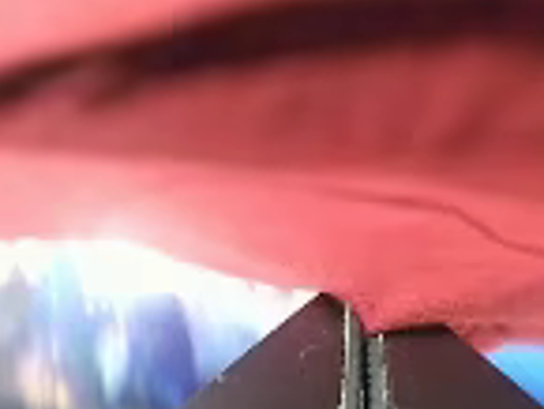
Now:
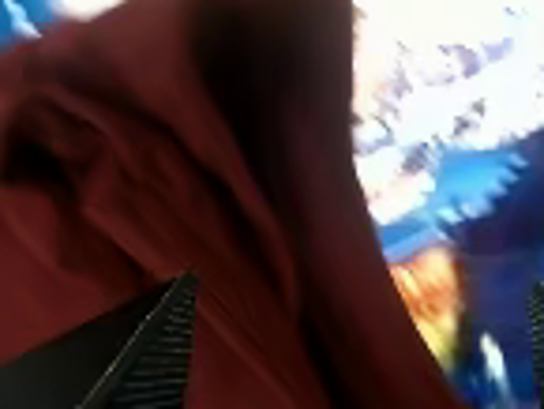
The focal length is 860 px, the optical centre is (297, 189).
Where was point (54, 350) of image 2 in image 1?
on the gripper
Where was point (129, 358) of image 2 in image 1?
on the gripper
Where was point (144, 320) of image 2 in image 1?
on the gripper
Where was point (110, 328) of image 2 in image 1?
on the gripper
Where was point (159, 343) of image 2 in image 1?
on the gripper
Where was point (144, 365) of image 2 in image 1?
on the gripper
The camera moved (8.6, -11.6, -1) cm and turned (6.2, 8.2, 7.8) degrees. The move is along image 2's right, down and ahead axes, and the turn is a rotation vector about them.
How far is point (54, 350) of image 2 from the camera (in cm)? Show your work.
In image 1: it moves with the camera, so can't triangulate
Estimated depth ≈ 13.5 cm
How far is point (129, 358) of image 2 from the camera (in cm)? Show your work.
In image 1: it moves with the camera, so can't triangulate
Estimated depth ≈ 14.3 cm
